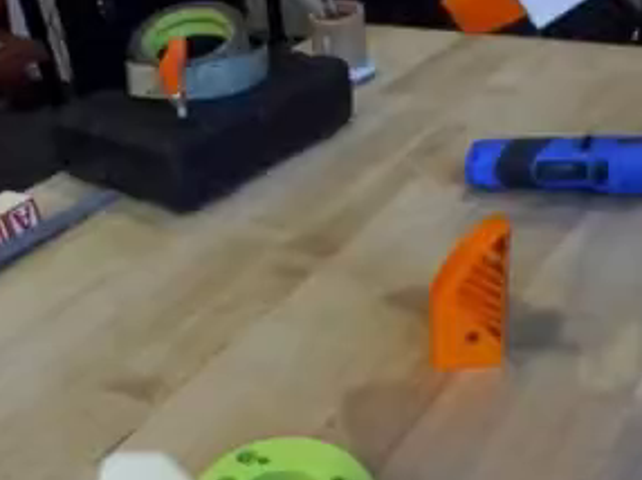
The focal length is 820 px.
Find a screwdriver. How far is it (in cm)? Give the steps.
Position in the image: (613, 164)
Endpoints: (622, 135), (622, 196)
Span in pixels = 196 - 135 = 61 px
True span ≈ 4.3 cm
Depth = focal length × true span / span in pixels = 820 × 4.3 / 61 = 57.8 cm
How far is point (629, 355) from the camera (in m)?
0.465
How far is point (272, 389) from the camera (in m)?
0.471
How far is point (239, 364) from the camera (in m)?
0.492
